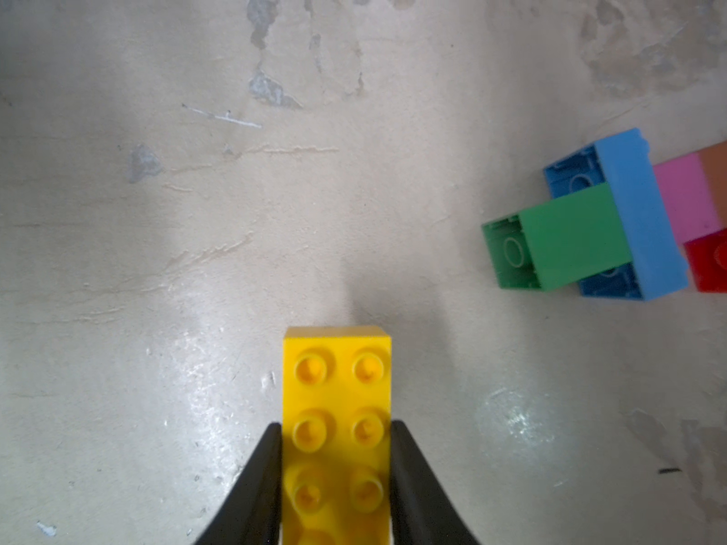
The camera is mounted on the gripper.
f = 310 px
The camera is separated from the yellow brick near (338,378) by 0.09 m.
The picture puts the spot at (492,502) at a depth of 0.16 m.
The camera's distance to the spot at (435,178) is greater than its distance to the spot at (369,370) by 0.07 m.
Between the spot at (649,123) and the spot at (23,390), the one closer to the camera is the spot at (23,390).
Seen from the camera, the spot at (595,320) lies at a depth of 0.17 m.
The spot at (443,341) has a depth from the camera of 0.16 m.
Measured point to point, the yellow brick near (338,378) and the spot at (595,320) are 0.15 m apart.
